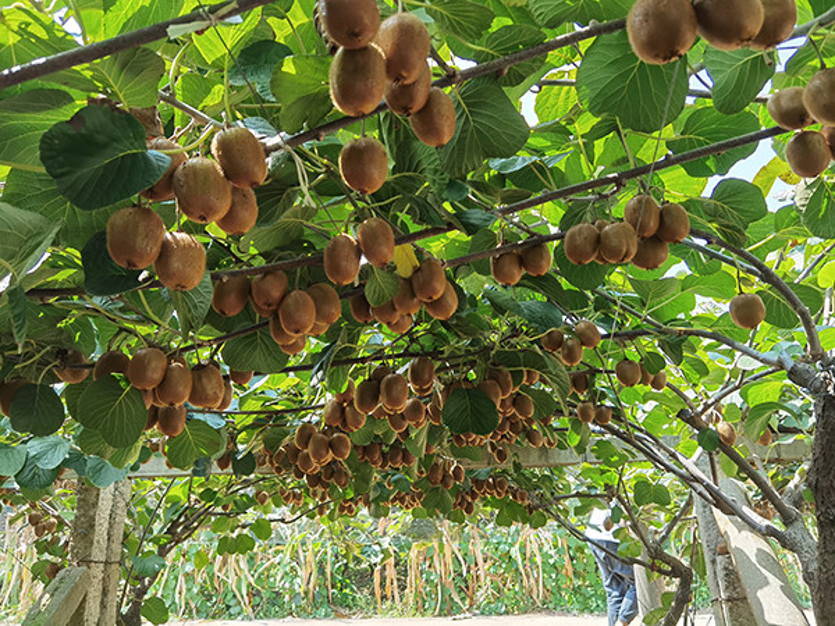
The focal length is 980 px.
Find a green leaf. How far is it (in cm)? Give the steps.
Pixel: (100, 157)
Edges: (41, 149), (167, 167)
Size in pixels = √((167 - 41)² + (167 - 149)²) = 127 px
Actual size ≈ 11.3 cm
Distance from the camera = focal length × actual size / size in pixels = 980 × 11.3 / 127 = 87.2 cm
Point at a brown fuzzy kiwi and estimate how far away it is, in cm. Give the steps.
Pixel: (358, 79)
Edges: (351, 116), (366, 46)
Size in pixels = √((366 - 351)² + (116 - 46)²) = 72 px
Actual size ≈ 6.0 cm
Distance from the camera = focal length × actual size / size in pixels = 980 × 6.0 / 72 = 81.7 cm
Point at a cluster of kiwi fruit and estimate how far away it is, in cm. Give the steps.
Pixel: (195, 202)
Edges: (128, 269), (258, 141)
Size in pixels = √((258 - 128)² + (269 - 141)²) = 182 px
Actual size ≈ 17.1 cm
Distance from the camera = focal length × actual size / size in pixels = 980 × 17.1 / 182 = 92.1 cm
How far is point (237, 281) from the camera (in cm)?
123.5
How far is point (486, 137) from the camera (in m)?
1.109
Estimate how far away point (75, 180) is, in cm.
87.4
